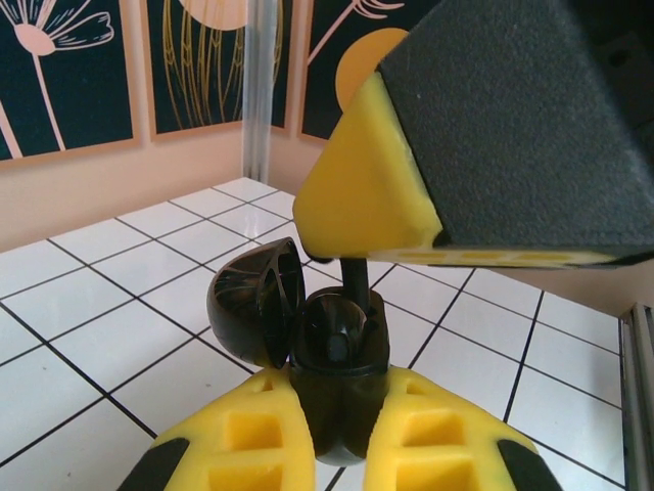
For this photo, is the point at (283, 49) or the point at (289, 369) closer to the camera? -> point at (289, 369)
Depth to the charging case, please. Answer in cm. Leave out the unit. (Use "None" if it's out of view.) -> 7.7
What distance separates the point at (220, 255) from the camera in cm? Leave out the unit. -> 57.2
